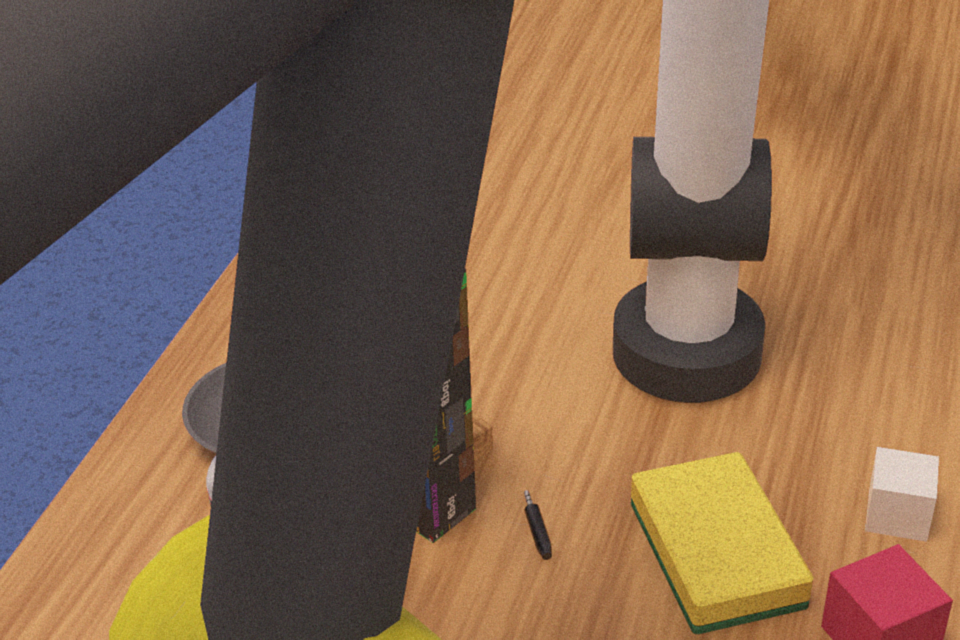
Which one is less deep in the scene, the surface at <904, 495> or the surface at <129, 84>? the surface at <129, 84>
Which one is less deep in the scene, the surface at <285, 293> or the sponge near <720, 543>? the surface at <285, 293>
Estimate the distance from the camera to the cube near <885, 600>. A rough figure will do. roughly 0.76 meters
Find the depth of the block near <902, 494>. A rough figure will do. roughly 0.83 meters
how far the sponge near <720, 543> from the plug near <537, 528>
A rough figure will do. roughly 0.10 meters
